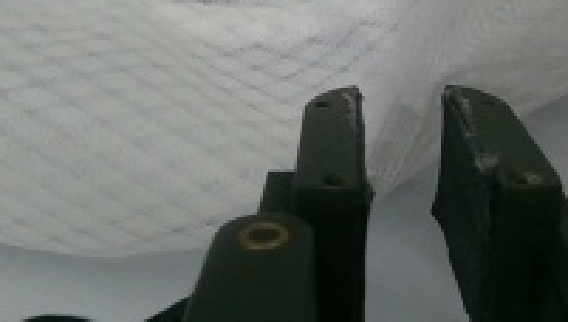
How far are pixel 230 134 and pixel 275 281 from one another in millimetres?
79

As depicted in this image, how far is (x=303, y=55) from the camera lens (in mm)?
146

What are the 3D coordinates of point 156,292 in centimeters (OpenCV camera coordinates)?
(-2.6, 2.7, 13.5)

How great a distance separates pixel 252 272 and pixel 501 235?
0.099 ft

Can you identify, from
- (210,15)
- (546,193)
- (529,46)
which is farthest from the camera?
(210,15)

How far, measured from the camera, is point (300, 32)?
147 millimetres

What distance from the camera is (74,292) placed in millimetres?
148

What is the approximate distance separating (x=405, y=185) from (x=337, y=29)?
1.74 inches

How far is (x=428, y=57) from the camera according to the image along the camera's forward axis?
119mm

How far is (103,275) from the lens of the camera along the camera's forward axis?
14.6 cm

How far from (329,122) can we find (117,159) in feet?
0.213

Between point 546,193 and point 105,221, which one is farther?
point 105,221

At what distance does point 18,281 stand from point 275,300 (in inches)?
4.44

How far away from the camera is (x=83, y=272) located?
149mm

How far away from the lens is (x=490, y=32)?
107 mm

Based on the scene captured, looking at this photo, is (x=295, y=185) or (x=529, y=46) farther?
(x=529, y=46)

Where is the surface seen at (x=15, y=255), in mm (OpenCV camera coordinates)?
(-64, 23, 161)

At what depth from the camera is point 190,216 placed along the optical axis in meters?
0.135

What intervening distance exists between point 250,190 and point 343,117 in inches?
1.82

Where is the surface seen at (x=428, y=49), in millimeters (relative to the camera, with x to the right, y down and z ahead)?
(29, -22, 120)

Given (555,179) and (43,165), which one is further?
(43,165)

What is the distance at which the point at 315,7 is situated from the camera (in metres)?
0.151

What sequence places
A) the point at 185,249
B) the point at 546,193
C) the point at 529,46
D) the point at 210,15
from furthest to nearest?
the point at 210,15, the point at 185,249, the point at 529,46, the point at 546,193
